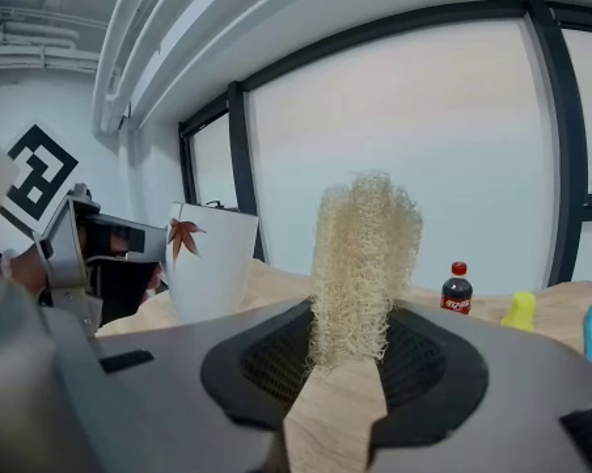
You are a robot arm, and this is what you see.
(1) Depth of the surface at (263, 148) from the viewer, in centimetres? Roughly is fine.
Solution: 117 centimetres
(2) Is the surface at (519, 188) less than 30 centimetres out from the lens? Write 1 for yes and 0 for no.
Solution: 0
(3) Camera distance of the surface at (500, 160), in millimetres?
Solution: 451 millimetres
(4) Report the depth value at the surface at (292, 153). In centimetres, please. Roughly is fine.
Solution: 104 centimetres
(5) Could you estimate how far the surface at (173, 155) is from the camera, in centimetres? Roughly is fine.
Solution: 169 centimetres
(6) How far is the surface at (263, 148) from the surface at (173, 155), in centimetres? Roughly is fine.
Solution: 111 centimetres
